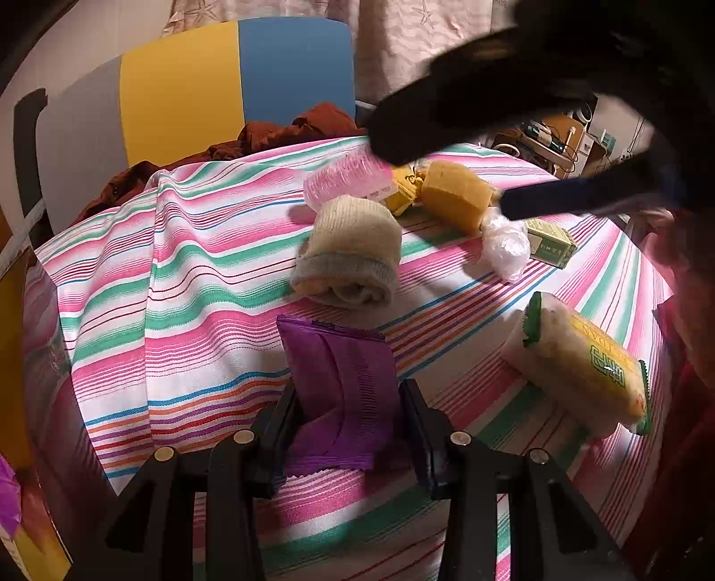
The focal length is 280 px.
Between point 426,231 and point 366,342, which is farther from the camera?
point 426,231

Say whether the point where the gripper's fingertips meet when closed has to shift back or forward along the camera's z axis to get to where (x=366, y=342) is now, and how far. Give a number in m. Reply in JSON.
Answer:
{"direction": "back", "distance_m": 0.019}

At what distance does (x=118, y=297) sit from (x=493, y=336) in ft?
0.847

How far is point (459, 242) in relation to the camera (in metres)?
0.223

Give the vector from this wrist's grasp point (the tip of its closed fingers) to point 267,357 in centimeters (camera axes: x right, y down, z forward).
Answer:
(-4.2, -1.2, 0.1)

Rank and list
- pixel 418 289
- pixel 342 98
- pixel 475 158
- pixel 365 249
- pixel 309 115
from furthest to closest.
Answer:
pixel 342 98
pixel 475 158
pixel 309 115
pixel 418 289
pixel 365 249

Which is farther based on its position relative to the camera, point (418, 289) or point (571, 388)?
point (418, 289)

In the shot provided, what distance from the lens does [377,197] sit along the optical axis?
196 mm

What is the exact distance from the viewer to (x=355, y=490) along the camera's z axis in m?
0.095

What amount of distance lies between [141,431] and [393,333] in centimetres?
14.6

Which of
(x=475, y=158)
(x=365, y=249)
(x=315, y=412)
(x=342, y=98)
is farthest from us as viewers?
(x=342, y=98)

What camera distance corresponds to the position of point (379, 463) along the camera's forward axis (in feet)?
0.339

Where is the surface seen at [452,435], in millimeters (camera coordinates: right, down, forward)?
(32, 39, 77)

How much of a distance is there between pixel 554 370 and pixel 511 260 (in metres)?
0.095

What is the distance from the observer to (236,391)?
0.385 ft

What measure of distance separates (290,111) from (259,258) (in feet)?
2.533

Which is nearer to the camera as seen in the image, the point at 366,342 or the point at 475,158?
the point at 366,342

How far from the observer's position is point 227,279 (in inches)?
6.51

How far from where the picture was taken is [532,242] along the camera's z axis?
211 millimetres

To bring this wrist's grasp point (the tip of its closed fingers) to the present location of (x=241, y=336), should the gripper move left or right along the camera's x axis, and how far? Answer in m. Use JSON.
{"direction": "left", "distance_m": 0.056}

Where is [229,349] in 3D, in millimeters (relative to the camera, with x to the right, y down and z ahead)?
(-61, 19, 127)

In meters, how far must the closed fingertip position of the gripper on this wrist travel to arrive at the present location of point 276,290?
0.075

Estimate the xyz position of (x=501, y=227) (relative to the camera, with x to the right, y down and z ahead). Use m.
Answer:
(0.120, -0.068, 0.189)

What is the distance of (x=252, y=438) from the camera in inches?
2.93

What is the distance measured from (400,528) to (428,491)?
38 mm

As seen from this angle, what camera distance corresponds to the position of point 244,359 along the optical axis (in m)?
0.125

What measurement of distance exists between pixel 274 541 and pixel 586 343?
175 millimetres
